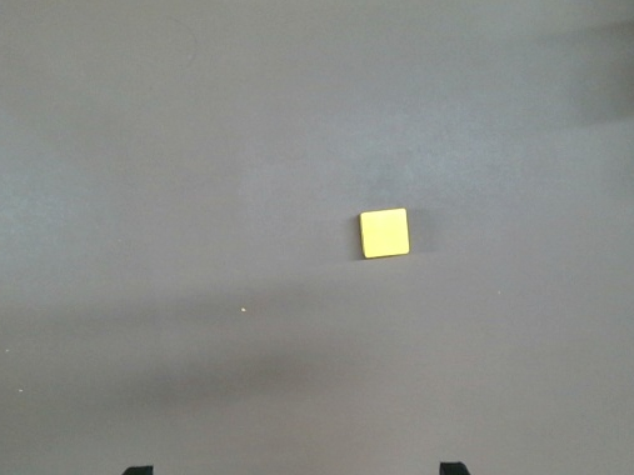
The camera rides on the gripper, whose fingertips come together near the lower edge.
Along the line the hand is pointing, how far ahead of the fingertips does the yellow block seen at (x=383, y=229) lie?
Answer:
37.7 centimeters
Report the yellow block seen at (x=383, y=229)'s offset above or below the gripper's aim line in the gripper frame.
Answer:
9.0 centimeters up
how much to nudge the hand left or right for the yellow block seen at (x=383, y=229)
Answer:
7.3 centimeters to the right
